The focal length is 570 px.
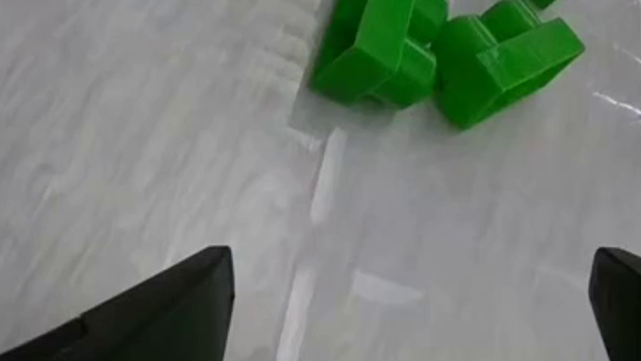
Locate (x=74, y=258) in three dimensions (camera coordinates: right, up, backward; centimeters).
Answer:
(-6.8, -2.2, -16.2)

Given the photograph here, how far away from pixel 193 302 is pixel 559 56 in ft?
0.66

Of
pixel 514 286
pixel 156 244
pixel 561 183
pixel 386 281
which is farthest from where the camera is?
pixel 561 183

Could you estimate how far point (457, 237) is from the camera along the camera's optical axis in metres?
0.22

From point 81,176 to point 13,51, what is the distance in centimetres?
4.4

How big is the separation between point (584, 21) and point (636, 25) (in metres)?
0.05

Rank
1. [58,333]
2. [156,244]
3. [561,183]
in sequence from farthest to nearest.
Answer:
[561,183] > [156,244] > [58,333]

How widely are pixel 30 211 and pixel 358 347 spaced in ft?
0.35

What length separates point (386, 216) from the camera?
0.21m

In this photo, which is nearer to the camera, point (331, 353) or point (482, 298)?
point (331, 353)

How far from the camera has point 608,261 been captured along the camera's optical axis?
0.10 m

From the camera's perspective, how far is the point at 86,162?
17.3cm

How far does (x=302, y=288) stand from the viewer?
0.19 m

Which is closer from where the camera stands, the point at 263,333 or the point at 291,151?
the point at 263,333

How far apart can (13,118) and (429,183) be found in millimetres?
143

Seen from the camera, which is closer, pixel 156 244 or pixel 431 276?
pixel 156 244

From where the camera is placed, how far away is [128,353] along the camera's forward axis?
69 millimetres

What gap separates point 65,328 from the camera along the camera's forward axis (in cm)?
7.4

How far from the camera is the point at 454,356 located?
19.9 centimetres

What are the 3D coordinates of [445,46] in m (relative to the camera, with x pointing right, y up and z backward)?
(0.050, 0.054, -0.226)

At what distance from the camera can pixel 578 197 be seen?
0.835 ft

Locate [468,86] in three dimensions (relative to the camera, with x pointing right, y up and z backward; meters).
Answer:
(0.059, 0.037, -0.221)

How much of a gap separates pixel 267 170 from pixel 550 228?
128mm
